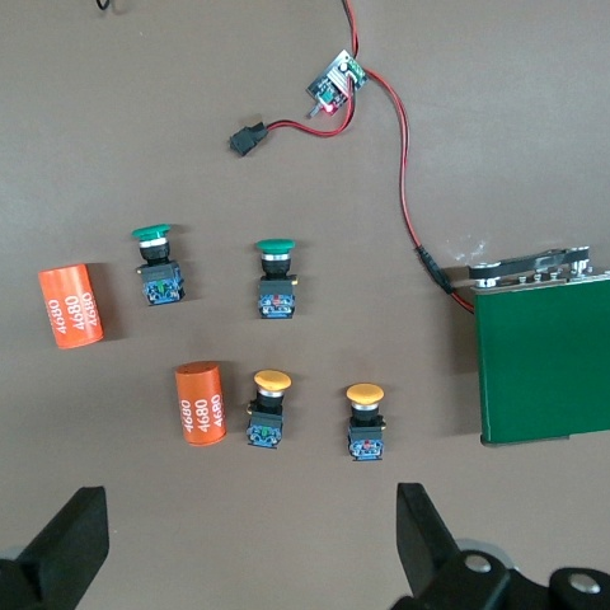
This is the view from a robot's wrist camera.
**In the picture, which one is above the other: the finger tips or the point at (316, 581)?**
In the picture, the finger tips are above the point at (316, 581).

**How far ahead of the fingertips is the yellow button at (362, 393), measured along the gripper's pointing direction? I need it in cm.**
To be level with the yellow button at (362, 393), the gripper must still advance 34.9 centimeters.

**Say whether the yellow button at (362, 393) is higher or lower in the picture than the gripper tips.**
The yellow button at (362, 393) is higher in the picture.

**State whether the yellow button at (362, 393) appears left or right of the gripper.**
In the photo, the yellow button at (362, 393) is found to the right of the gripper.

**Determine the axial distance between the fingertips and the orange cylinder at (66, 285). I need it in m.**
Ignoring sideways offset, the orange cylinder at (66, 285) is ahead of the fingertips along the gripper's pointing direction by 0.327 meters.

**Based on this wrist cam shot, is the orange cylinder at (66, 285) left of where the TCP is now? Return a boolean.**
true

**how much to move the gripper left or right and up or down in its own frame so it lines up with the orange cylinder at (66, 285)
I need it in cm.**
To center the orange cylinder at (66, 285) on the tool axis, the gripper moves 20.7 centimeters to the left and 5.9 centimeters up.

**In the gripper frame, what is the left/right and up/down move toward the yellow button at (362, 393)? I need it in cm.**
The in-plane displacement from the gripper axis to the yellow button at (362, 393) amounts to 9.0 centimeters to the right and 5.5 centimeters down.

